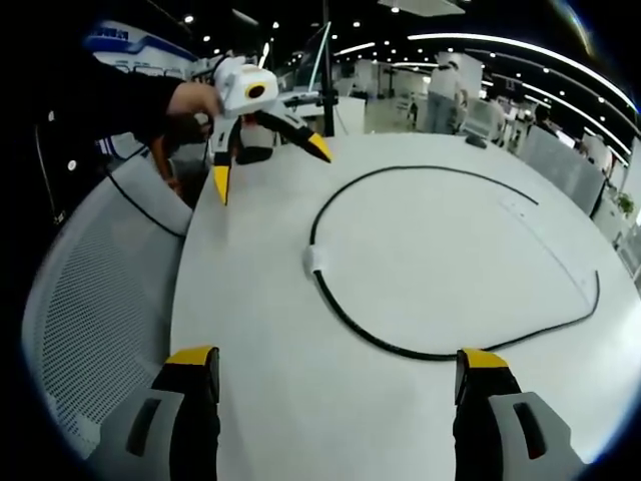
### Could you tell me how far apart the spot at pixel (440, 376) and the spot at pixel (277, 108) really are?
The vector from the spot at pixel (440, 376) to the spot at pixel (277, 108) has a length of 387 millimeters.

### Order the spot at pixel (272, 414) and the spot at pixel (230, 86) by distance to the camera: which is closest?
Measured from the camera, the closer of the spot at pixel (272, 414) and the spot at pixel (230, 86) is the spot at pixel (272, 414).

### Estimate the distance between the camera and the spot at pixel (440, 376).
In camera coordinates, the spot at pixel (440, 376) has a depth of 140 millimeters.

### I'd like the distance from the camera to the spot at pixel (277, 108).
In camera coordinates, the spot at pixel (277, 108) has a depth of 267 millimeters.

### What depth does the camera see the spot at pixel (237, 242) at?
Looking through the camera, the spot at pixel (237, 242) is about 272 millimeters away.

